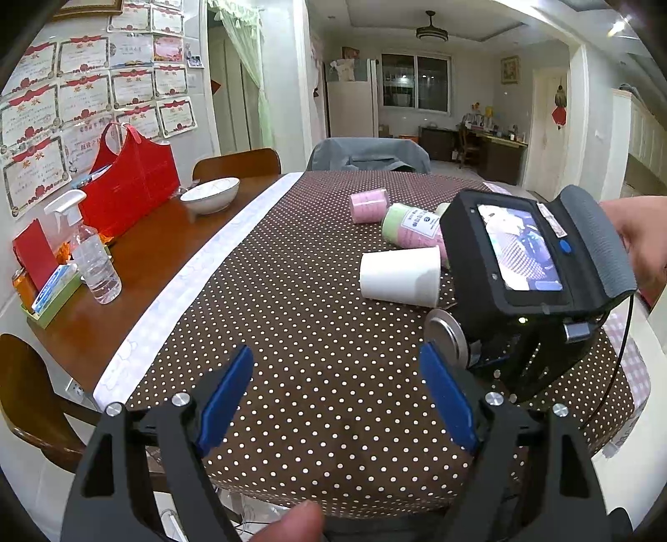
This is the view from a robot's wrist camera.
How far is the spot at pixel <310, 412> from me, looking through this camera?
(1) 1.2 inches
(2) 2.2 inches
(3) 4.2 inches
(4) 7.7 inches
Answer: 4
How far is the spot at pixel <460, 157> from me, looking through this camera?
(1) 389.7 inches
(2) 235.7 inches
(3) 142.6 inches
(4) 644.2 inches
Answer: 3
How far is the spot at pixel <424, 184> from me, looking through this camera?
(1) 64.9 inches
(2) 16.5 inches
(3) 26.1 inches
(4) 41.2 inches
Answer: 3
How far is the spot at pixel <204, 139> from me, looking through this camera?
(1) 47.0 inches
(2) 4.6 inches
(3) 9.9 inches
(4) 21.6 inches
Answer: 1
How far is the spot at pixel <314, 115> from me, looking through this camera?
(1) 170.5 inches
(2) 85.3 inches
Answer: 2
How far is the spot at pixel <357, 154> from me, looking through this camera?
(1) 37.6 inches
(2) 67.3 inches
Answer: 1
